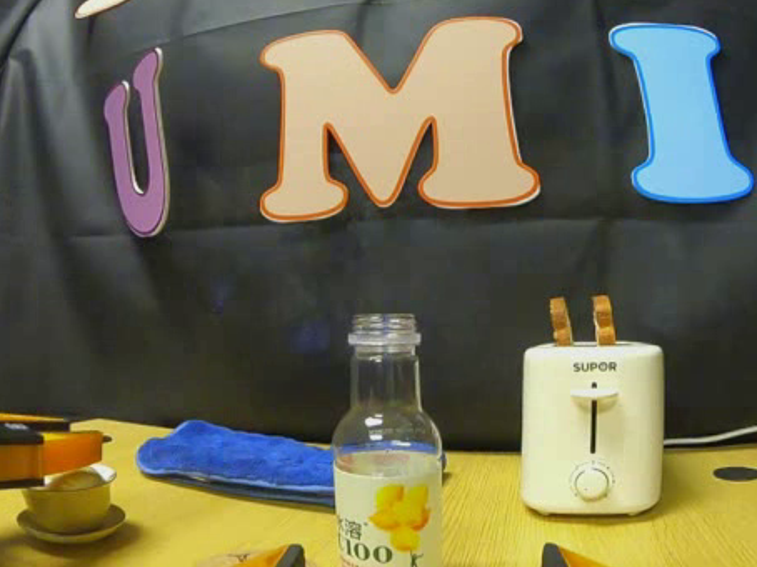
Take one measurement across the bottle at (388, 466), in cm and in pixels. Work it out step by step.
True span ~ 5.9 cm
Opposite edges: (334, 466), (444, 466)
Span in the image = 444 - 334 = 110 px
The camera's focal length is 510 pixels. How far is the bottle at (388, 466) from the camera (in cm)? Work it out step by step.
Distance from the camera = focal length * true span / span in the image = 510 * 5.9 / 110 = 27.4 cm
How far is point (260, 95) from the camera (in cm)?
59.1
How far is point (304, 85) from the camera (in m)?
0.577
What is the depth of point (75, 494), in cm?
30.1
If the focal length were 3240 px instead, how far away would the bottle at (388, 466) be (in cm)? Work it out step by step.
Distance from the camera = focal length * true span / span in the image = 3240 * 5.9 / 110 = 173.8 cm
